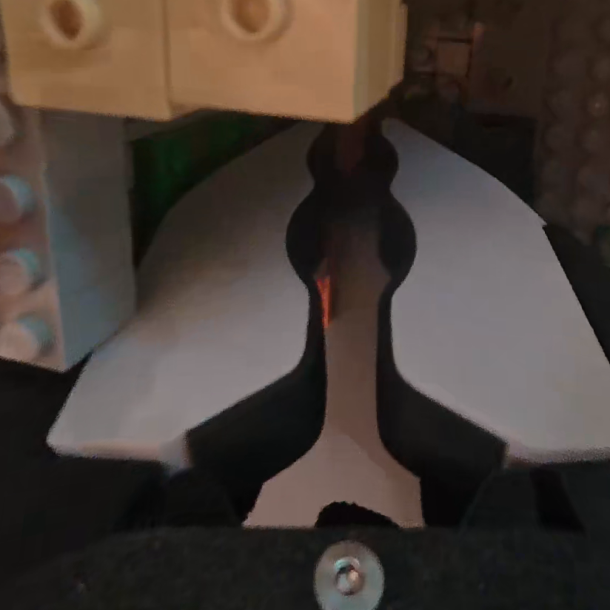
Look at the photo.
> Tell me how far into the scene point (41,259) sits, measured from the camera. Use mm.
roughly 65 mm
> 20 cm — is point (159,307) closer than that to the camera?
yep
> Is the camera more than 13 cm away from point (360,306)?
yep
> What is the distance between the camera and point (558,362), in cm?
roughly 7 cm
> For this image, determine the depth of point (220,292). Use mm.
roughly 85 mm
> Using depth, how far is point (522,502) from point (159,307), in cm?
roughly 5 cm
